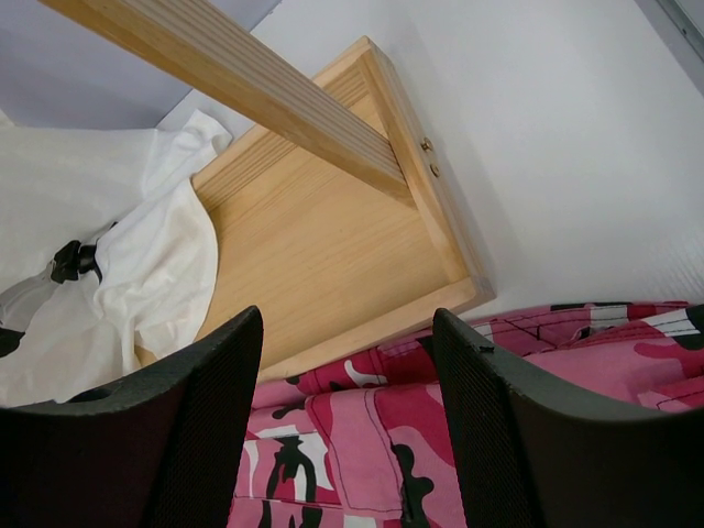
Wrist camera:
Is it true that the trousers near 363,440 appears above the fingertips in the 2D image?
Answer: no
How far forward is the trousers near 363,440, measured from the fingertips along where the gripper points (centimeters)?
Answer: 2.2
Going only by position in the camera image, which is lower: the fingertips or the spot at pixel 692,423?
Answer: the spot at pixel 692,423
